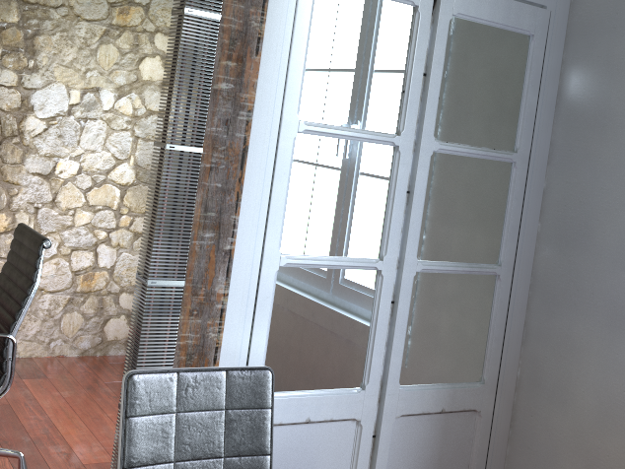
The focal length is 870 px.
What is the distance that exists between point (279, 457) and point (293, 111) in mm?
1135

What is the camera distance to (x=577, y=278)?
125 inches

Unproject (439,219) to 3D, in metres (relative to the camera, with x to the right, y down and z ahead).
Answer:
(0.45, -0.05, 3.12)

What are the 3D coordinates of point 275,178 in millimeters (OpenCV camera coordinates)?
(-116, -175, 2746)

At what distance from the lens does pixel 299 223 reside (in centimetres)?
283

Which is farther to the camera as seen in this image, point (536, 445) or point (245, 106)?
point (536, 445)

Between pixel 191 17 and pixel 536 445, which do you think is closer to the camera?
pixel 191 17

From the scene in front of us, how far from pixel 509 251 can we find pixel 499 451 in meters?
0.79

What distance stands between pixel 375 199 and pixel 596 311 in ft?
2.96

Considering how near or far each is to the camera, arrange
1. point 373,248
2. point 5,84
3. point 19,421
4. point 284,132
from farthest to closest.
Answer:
point 5,84
point 19,421
point 373,248
point 284,132

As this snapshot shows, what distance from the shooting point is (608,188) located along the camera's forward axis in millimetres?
3070

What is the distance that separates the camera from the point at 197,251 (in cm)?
265

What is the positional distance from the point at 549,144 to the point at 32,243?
6.88 feet

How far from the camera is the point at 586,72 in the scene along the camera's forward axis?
10.4 ft

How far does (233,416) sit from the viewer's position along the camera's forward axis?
2.42 metres

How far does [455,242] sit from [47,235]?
10.1 feet

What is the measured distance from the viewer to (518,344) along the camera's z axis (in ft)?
11.2

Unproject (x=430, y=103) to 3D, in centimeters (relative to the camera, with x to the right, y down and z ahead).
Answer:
(41, -45, 300)

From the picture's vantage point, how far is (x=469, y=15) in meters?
3.02

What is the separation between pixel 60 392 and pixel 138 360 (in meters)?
2.50

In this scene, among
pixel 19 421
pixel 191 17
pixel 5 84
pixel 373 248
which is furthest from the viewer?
pixel 5 84

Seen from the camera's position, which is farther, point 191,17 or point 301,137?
point 301,137

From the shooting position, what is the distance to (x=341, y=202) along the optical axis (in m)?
2.90
